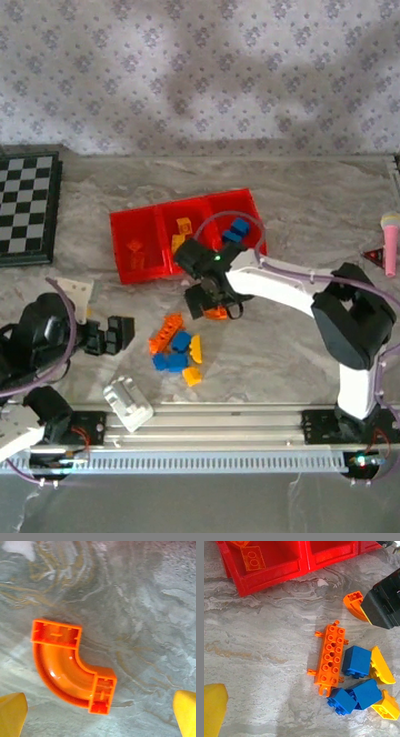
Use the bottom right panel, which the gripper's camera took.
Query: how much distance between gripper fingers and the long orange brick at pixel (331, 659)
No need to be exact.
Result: 8 inches
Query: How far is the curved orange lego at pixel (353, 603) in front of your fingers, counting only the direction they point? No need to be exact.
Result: 10 inches
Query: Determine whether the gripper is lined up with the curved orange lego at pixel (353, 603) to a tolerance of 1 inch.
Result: no
